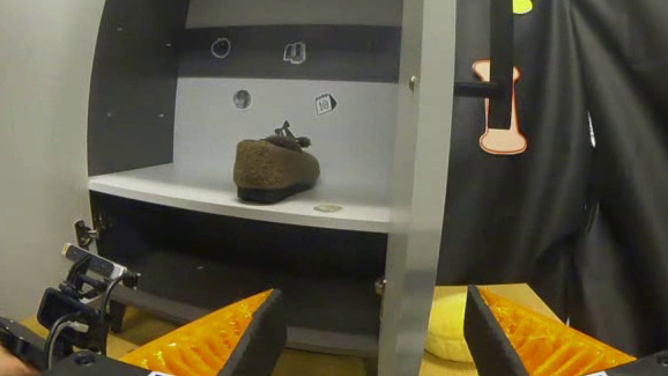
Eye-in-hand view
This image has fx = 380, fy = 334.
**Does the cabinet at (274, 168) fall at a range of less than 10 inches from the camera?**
Nope

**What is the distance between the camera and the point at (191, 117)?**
29.2 inches

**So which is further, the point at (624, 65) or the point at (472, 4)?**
The point at (472, 4)

